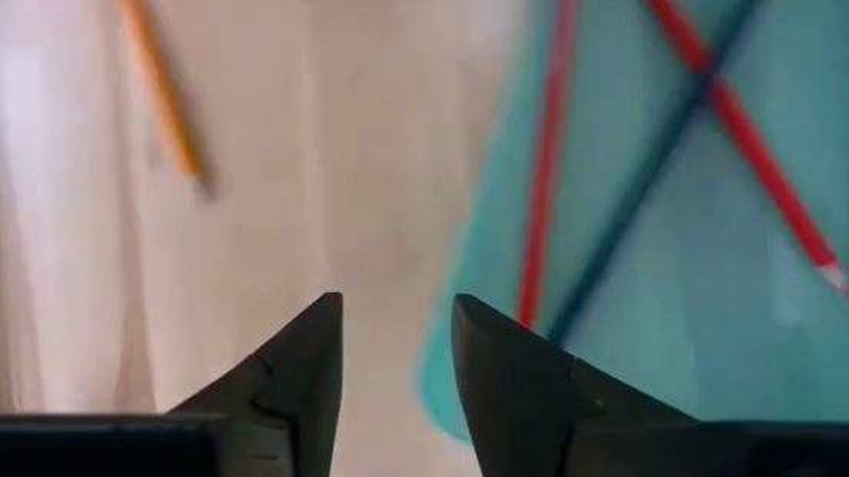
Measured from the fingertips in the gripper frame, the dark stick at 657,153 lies 10.8 centimetres to the right, 1.7 centimetres up and 10.1 centimetres forward.
